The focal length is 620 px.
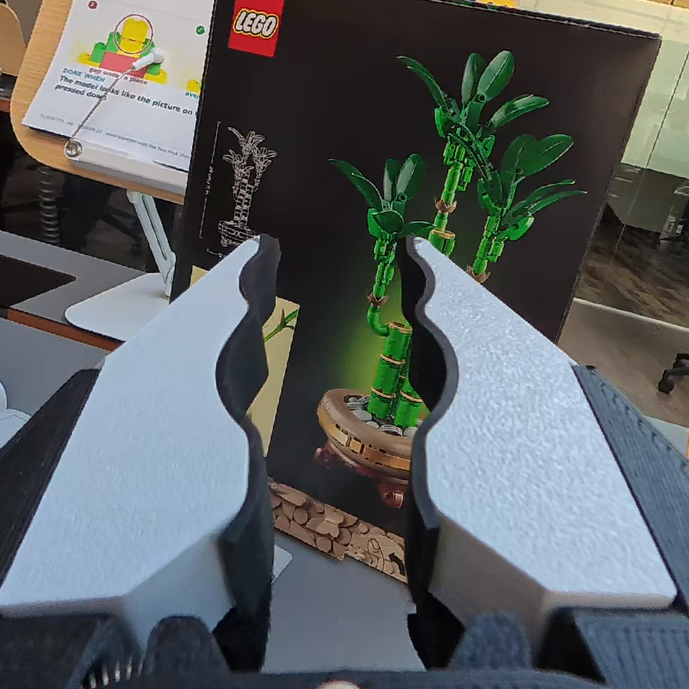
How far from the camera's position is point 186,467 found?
79 millimetres

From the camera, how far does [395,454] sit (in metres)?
0.296

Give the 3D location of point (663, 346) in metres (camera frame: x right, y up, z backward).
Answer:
(1.827, 0.015, -3.536)

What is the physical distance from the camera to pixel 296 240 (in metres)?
0.287

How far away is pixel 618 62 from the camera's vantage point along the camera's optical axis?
21.9 centimetres

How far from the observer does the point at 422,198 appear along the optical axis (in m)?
0.259

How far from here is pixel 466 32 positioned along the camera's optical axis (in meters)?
0.235

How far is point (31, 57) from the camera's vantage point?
443 millimetres

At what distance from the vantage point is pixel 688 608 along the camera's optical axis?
0.065 m

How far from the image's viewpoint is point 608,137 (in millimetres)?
227
